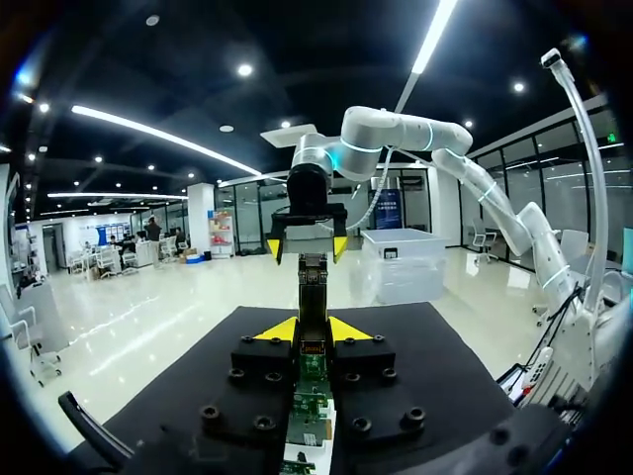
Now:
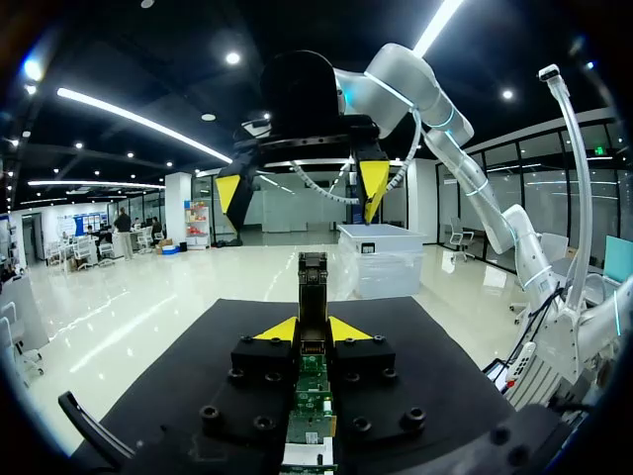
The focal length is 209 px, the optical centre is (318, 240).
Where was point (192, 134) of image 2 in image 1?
[211, 145]
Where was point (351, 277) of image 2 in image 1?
[374, 283]
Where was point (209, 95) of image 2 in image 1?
[225, 107]
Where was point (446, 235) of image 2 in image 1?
[469, 236]
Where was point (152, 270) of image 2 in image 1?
[177, 279]
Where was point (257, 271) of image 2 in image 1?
[282, 279]
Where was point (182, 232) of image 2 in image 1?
[206, 241]
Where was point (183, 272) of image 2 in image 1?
[208, 280]
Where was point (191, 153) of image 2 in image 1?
[212, 164]
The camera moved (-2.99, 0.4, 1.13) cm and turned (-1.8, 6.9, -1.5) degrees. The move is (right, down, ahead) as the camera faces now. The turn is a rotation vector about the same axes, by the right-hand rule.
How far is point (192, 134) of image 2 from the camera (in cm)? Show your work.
Match in image 1: (211, 145)
Lens distortion: too large to triangulate
Estimated depth ~ 309.2 cm
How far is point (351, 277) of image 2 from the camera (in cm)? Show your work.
Match in image 1: (374, 283)
Lens distortion: small
With the camera's turn undone = (374, 283) rotated by (1.8, -6.9, 1.5) degrees = (346, 276)
Parallax in x = 346 - 351 = -5 px, too small to triangulate
Estimated depth ~ 252.8 cm
